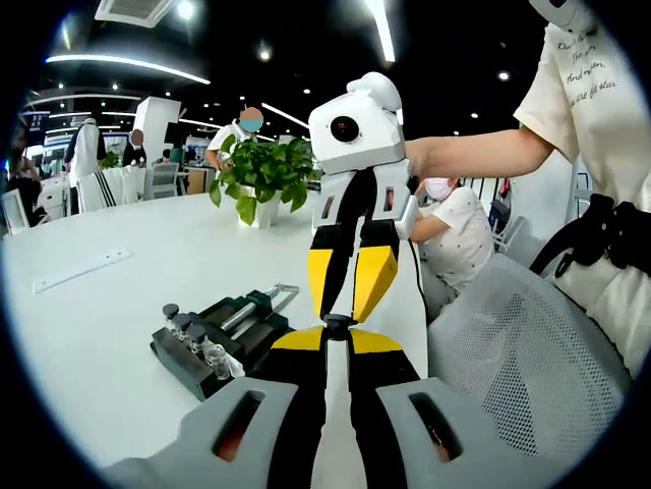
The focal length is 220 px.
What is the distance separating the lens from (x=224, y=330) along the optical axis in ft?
0.63

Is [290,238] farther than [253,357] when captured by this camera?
Yes

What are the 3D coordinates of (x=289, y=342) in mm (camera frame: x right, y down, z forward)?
(-19, 47, 87)

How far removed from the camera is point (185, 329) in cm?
15.2

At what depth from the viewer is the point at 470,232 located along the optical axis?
0.76 metres

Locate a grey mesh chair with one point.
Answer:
[509,358]

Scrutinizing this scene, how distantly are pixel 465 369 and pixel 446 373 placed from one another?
0.03 m

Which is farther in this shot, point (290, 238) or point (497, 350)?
point (290, 238)

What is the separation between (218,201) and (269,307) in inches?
18.44

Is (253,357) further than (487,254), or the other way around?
(487,254)

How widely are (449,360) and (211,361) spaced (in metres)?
0.27

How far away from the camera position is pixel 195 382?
0.12m

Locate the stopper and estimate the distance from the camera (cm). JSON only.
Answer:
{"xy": [336, 323], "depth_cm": 12.1}

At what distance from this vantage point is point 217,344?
0.15 metres

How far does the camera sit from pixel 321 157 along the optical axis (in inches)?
7.04

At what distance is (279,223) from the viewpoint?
0.77m

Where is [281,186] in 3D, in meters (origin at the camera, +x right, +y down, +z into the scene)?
(-0.155, -0.153, 0.625)

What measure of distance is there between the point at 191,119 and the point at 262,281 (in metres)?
5.99

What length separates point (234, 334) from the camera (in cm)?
20.3

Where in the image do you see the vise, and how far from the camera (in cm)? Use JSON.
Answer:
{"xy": [220, 336], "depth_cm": 17.4}
